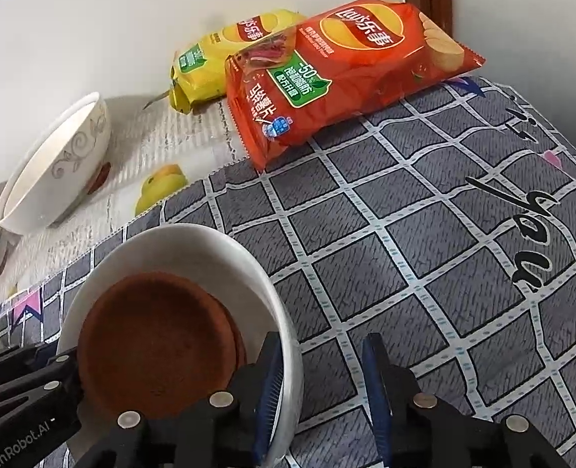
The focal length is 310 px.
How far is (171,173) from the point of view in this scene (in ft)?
0.796

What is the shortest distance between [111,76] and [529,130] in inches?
18.89

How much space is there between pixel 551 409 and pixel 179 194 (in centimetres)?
26.9

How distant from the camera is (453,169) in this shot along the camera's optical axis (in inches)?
6.71

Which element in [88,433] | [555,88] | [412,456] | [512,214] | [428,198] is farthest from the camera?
[555,88]

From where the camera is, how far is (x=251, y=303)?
123mm

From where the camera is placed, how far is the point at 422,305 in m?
0.128

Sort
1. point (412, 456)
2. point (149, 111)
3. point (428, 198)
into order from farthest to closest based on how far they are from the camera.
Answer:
1. point (149, 111)
2. point (428, 198)
3. point (412, 456)

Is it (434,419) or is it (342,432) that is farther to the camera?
(342,432)

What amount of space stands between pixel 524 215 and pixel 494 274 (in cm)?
4.2

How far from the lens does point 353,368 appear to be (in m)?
0.124

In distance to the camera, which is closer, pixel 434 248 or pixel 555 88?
pixel 434 248

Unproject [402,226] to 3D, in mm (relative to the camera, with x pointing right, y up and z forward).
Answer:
(61, 5, 158)

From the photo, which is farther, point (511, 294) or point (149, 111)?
point (149, 111)

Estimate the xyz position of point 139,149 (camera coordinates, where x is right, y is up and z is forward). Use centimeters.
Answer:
(-16.5, 9.5, 30.6)

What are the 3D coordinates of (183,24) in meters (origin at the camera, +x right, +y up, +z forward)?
(-0.146, 0.278, 0.326)

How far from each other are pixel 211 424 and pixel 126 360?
7.0cm

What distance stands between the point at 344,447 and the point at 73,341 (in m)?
0.136

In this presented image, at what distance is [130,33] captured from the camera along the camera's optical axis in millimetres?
308

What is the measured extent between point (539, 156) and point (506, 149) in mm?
24

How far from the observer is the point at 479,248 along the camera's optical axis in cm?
13.1

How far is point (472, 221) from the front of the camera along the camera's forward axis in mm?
142

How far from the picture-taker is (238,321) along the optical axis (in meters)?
0.125
